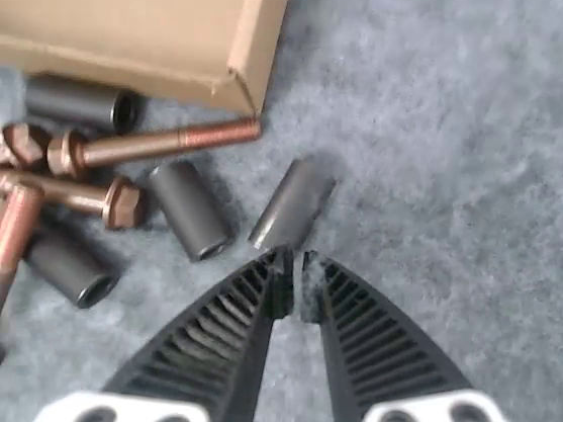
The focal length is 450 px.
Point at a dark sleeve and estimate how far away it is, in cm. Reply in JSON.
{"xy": [294, 203], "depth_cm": 15.8}
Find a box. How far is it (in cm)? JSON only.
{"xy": [265, 15], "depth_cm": 15.1}
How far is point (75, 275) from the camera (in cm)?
15.3
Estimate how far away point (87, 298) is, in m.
0.161
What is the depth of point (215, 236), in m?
0.156
